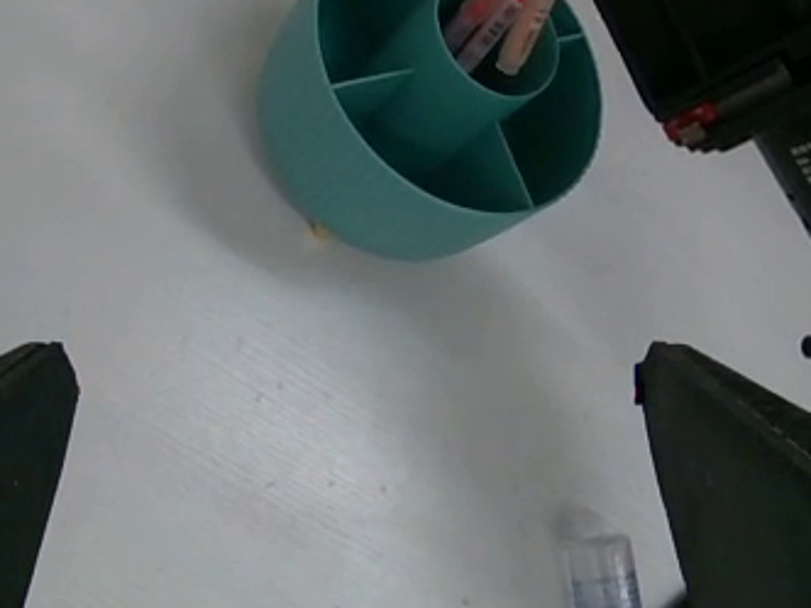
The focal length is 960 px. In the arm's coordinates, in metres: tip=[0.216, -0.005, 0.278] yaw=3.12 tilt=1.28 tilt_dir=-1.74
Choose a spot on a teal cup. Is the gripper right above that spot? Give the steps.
Teal cup: pixel (411, 155)
Going straight down, the gripper lands at: (75, 521)
Offset right in the picture: about 0.126 m
Offset up in the picture: about 0.165 m
Picture right, in the arm's axes = (cos(yaw), sin(yaw)) = (cos(3.12), sin(3.12)) = (-1.000, 0.022)
Picture up, in the arm's axes = (-sin(yaw), cos(yaw)) = (-0.022, -1.000)
Move = offset right * picture right + offset up * picture up = 0.126 * (-1.000, 0.022) + 0.165 * (-0.022, -1.000) = (-0.130, -0.162) m
Target = tip + move = (0.216, -0.005) + (-0.130, -0.162) = (0.086, -0.167) m
Length of the move = sqrt((-0.130)^2 + (-0.162)^2) = 0.208 m
Lined up (within 0.02 m)? 0.208 >= 0.02, so no
